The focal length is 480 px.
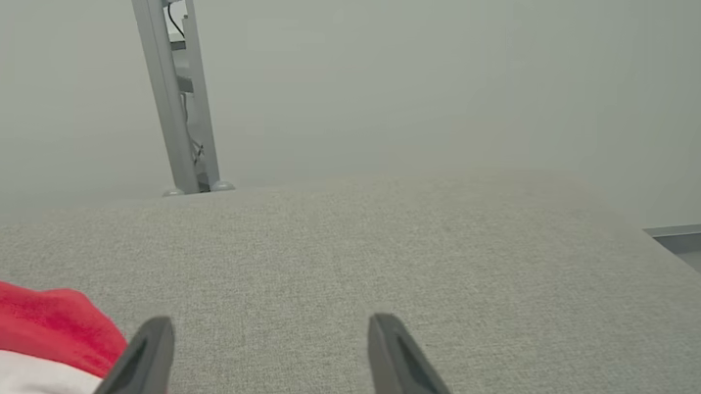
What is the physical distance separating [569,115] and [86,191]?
73.7cm

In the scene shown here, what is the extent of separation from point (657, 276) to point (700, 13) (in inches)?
23.16

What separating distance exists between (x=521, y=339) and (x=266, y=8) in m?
0.537

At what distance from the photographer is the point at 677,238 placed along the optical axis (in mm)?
1005

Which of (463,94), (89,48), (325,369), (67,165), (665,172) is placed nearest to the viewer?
(325,369)

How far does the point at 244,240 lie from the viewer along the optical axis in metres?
0.359

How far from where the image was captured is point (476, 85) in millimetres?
764

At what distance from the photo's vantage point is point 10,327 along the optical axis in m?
0.159

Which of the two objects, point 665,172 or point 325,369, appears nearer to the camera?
point 325,369

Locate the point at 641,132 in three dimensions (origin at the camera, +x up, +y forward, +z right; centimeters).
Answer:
(9.2, 85.2, 44.1)

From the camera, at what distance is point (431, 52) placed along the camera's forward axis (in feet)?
2.393

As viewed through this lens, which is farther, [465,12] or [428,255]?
[465,12]

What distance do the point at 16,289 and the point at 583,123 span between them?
818 millimetres

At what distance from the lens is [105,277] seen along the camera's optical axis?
30.4 cm

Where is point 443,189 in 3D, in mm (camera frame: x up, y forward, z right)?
(4, 457, 79)

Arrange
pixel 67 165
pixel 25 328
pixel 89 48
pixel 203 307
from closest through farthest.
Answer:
pixel 25 328
pixel 203 307
pixel 89 48
pixel 67 165

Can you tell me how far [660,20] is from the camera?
77.1 cm

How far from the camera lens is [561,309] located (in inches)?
11.94

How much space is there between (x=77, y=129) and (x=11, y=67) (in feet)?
0.360

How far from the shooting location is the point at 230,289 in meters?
0.299

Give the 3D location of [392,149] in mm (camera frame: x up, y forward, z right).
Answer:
(69, 784, 58)

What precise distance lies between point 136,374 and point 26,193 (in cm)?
74.9

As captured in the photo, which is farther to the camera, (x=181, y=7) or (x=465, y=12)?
(x=465, y=12)
